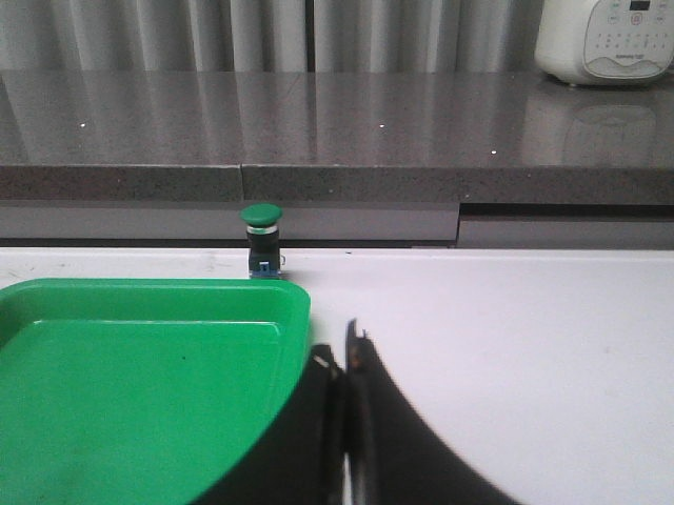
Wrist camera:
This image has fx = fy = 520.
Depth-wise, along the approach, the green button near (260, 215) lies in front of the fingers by 34.1 cm.
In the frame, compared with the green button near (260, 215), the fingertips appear lower.
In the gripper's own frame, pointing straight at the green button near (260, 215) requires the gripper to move down.
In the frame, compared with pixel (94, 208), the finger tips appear lower.
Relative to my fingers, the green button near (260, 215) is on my left.
